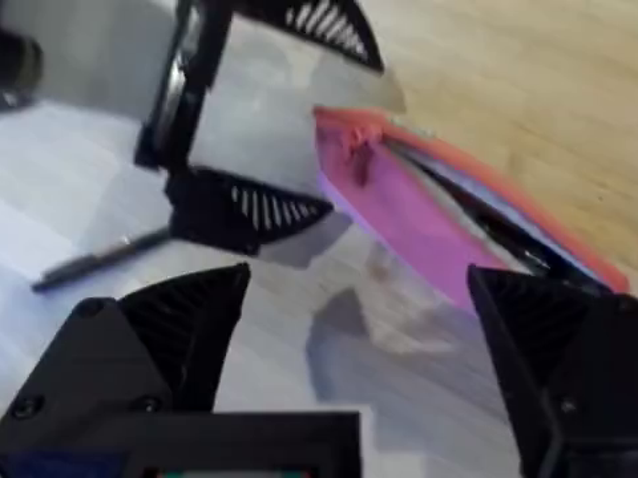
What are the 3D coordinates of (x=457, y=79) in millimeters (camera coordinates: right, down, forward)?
(110, -127, 376)

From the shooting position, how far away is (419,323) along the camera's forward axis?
34.9cm

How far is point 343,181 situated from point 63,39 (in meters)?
0.193

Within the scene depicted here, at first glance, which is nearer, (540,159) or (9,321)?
(540,159)

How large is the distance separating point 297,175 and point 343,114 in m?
0.098

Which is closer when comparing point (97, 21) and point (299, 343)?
point (97, 21)

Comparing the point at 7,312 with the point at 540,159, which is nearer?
the point at 540,159

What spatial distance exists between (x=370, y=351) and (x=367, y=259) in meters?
0.068

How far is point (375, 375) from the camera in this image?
35.0cm

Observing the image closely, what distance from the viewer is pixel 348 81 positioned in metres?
0.397

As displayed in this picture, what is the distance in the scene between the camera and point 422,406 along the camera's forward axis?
33.9 cm

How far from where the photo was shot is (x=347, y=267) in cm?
36.8

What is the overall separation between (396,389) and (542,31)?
0.298 meters

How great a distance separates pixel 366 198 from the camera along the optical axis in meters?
0.325

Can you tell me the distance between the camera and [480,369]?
1.098 feet

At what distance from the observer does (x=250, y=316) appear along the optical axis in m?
0.378

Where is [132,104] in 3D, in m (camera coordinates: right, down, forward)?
(-0.084, -0.061, 0.226)

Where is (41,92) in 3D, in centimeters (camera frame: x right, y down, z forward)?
(-9.6, -5.1, 17.6)

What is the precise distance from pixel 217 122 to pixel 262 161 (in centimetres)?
5.5

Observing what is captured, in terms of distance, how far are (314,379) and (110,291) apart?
183 millimetres

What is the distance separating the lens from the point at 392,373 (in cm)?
34.7

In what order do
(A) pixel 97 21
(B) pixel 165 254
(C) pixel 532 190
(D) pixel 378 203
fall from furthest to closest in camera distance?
(B) pixel 165 254
(C) pixel 532 190
(D) pixel 378 203
(A) pixel 97 21

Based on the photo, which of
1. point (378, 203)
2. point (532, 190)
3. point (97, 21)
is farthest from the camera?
point (532, 190)
